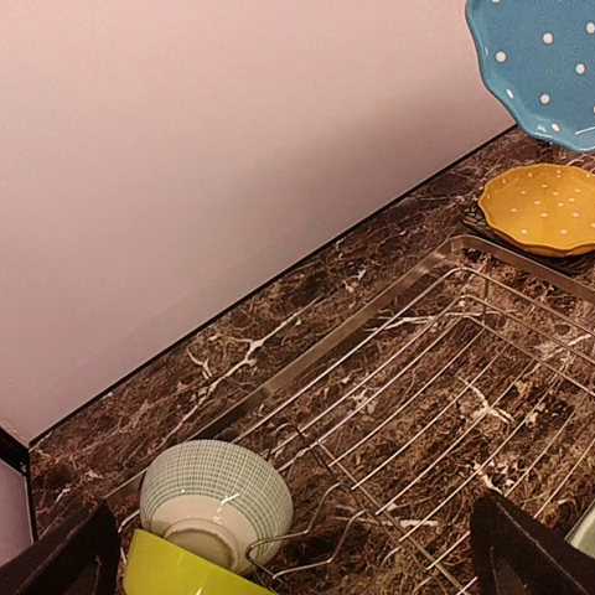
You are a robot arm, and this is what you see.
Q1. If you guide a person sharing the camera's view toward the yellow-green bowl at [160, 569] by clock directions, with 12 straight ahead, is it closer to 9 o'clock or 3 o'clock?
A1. 9 o'clock.

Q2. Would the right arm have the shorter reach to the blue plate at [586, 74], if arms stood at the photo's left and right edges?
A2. Yes.

